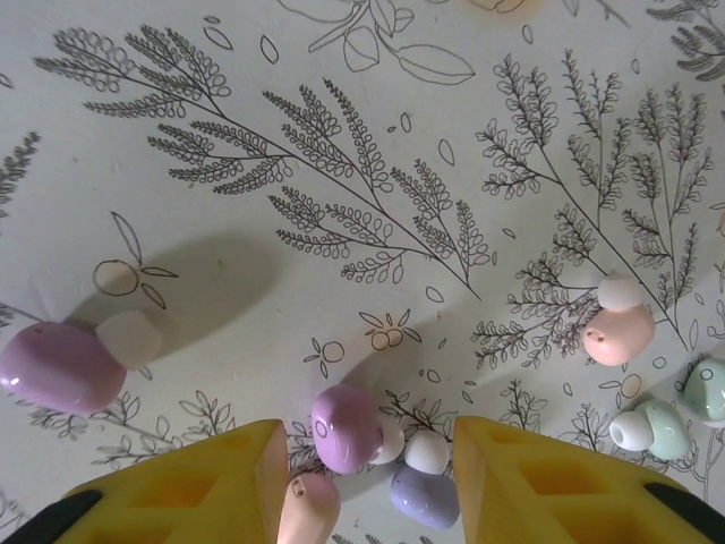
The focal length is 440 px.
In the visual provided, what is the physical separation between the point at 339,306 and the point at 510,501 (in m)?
0.061

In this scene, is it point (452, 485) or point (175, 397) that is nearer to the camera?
point (175, 397)

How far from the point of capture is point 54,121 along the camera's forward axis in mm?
84

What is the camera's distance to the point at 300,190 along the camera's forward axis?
0.102m

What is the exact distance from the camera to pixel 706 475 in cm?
17.6

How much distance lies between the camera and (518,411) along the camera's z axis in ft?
0.448

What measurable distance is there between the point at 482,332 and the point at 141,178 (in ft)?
0.310

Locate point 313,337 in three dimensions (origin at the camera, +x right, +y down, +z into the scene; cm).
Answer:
(-1.3, 1.6, 11.0)

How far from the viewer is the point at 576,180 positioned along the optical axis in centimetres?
12.6

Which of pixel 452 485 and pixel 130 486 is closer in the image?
pixel 130 486

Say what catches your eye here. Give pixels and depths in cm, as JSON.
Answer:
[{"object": "lilac bud", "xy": [423, 495], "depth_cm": 11.9}, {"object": "peach bud", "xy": [619, 333], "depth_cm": 12.7}, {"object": "pale tablecloth", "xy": [340, 125], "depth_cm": 10.1}, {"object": "pink bud", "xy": [307, 506], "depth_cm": 10.7}, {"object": "pale green bud", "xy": [664, 431], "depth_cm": 14.3}, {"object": "larger purple bud", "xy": [57, 367], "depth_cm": 8.0}]

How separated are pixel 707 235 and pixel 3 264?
197 mm

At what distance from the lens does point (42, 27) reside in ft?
0.264

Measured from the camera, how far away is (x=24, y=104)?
8.2cm

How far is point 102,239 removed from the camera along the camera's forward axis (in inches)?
3.57

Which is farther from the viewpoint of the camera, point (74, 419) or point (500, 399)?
point (500, 399)

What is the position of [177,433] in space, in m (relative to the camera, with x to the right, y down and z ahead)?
(-0.045, 0.038, 0.104)

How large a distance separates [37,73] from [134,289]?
4.4 cm
